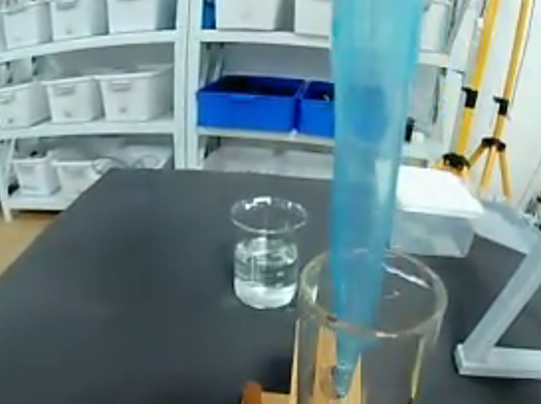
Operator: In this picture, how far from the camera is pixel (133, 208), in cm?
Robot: I'd say 54.6 centimeters.
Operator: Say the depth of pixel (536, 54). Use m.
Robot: Looks like 1.900 meters.
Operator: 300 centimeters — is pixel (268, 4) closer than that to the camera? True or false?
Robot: True.
